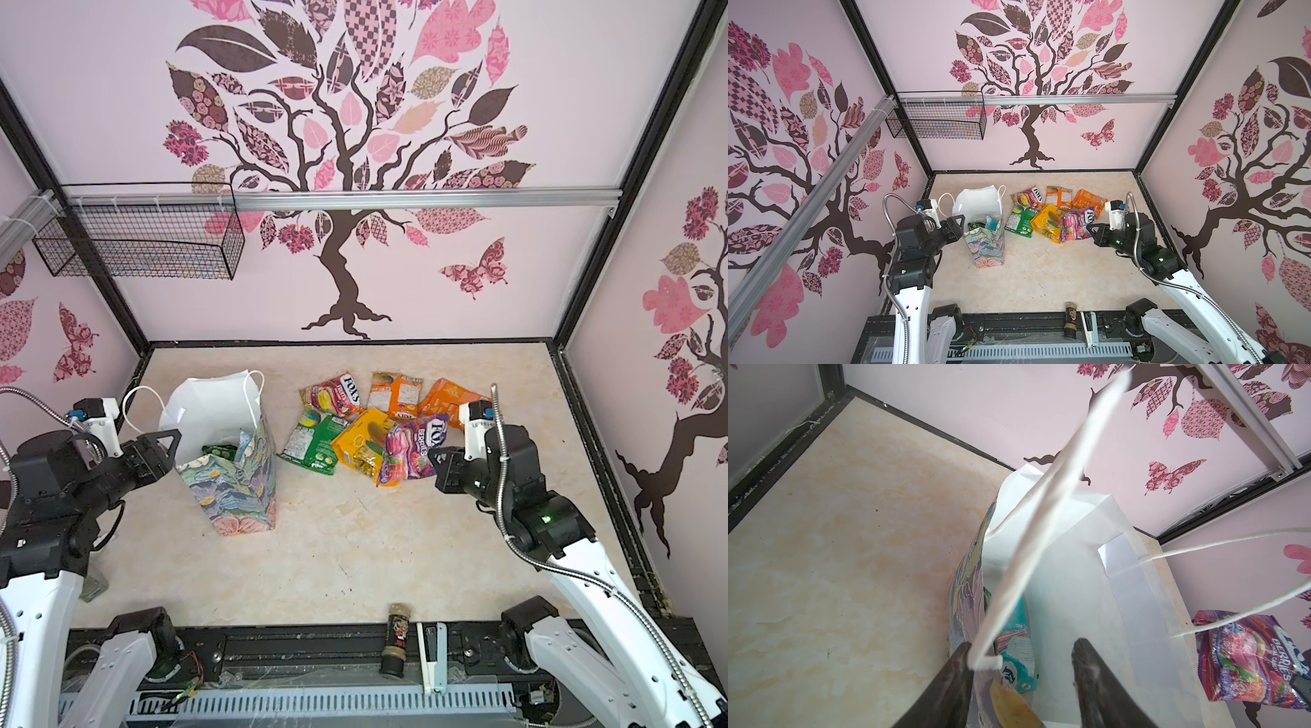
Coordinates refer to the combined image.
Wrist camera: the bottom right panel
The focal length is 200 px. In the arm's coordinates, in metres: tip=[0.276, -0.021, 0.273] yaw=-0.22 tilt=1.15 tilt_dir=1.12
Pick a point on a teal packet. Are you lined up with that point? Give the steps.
Teal packet: pixel (1012, 635)
Going straight down, the gripper lands at: (933, 683)
Gap right in the image: about 0.086 m
Gap up in the image: about 0.052 m
Image right, in the arm's axes = (cos(yaw), sin(yaw)) = (cos(-0.22), sin(-0.22)) = (0.976, -0.218)
Image up, in the arm's axes = (-sin(yaw), cos(yaw)) = (0.218, 0.976)
Move = gap right * image right + gap up * image up = 0.086 * (0.976, -0.218) + 0.052 * (0.218, 0.976) = (0.095, 0.032) m
New position = tip + move = (0.276, -0.021) + (0.095, 0.032) = (0.371, 0.011) m
Distance to move = sqrt(0.095^2 + 0.032^2) = 0.100 m
Lined up (within 0.02 m)? 0.100 >= 0.02, so no
